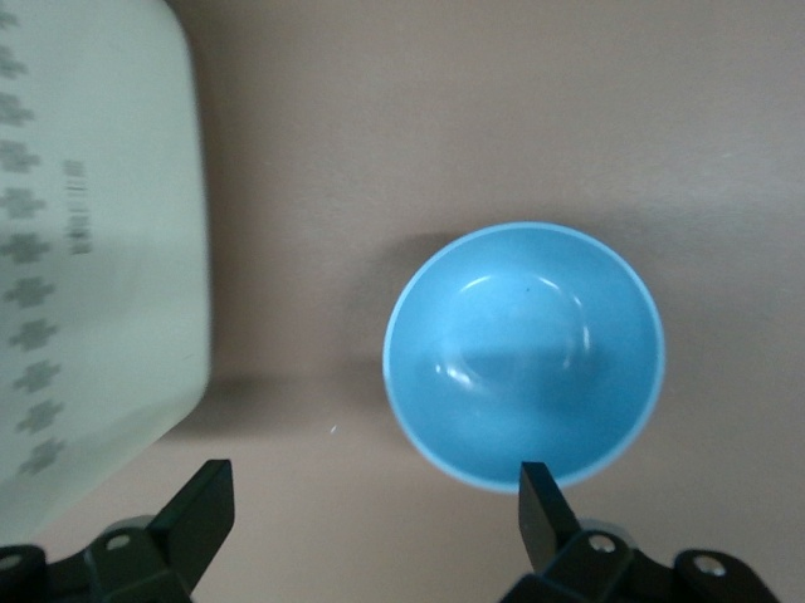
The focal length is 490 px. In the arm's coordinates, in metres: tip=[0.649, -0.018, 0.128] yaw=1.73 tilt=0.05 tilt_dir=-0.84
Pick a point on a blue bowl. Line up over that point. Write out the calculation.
Blue bowl: at (523, 351)
Going straight down, the gripper lands at: (397, 385)
Gap right in the picture: about 0.073 m
Gap up in the picture: about 0.022 m
Picture right, in the arm's axes = (cos(yaw), sin(yaw)) = (cos(1.73), sin(1.73)) = (-0.159, 0.987)
Picture up, in the arm's axes = (-sin(yaw), cos(yaw)) = (-0.987, -0.159)
Move = gap right * picture right + gap up * picture up = 0.073 * (-0.159, 0.987) + 0.022 * (-0.987, -0.159) = (-0.033, 0.069) m
Target = tip + move = (0.649, -0.018) + (-0.033, 0.069) = (0.616, 0.051) m
Length of the move = sqrt((-0.033)^2 + 0.069^2) = 0.076 m
Lined up to begin with (within 0.02 m)? 0.076 >= 0.02, so no
